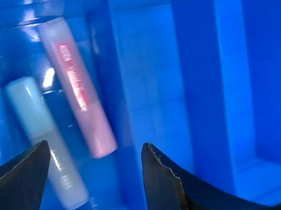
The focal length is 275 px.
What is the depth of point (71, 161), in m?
0.220
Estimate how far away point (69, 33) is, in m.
0.211
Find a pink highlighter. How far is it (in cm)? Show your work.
Location: (78, 98)
Opposite edges: (49, 21), (107, 154)
Apparent size = √((107 − 49)² + (154 − 21)²) = 145 px
True size ≈ 11.4 cm
Distance = focal length × true size / apparent size = 275 × 11.4 / 145 = 21.6 cm
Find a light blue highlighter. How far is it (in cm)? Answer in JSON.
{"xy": [31, 105], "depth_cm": 20.3}
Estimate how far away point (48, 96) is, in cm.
22.9
